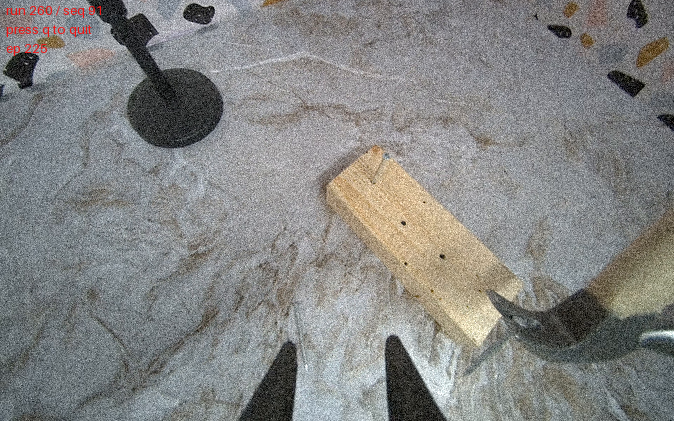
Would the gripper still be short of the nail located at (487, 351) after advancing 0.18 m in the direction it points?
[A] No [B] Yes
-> A
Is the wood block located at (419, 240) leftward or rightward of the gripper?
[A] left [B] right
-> B
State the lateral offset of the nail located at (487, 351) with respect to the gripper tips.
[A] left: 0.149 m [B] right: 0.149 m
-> B
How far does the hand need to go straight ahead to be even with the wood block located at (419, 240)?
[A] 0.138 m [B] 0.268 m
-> A
